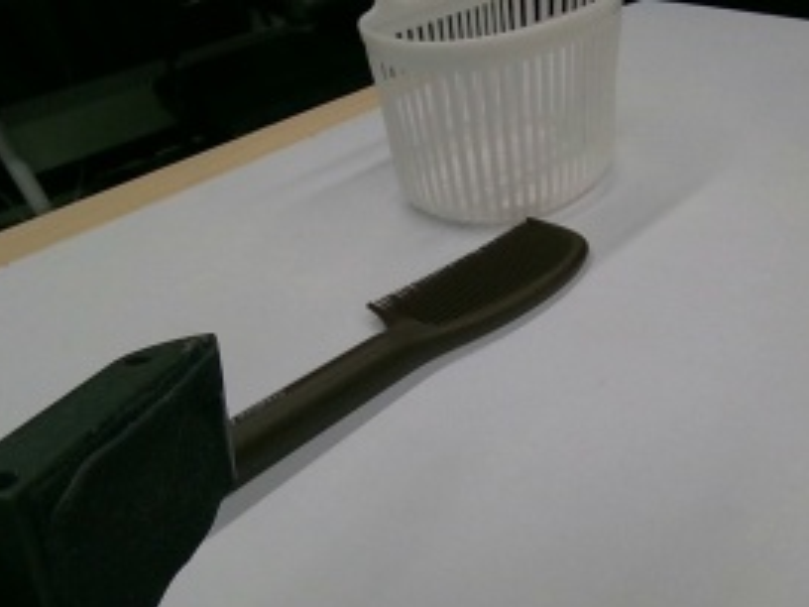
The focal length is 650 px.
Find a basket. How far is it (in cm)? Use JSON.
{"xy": [495, 66], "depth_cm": 27.4}
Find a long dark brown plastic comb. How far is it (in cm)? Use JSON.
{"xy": [477, 293], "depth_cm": 27.9}
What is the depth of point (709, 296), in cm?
28.1
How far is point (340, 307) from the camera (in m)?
0.292
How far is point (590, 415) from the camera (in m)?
0.233
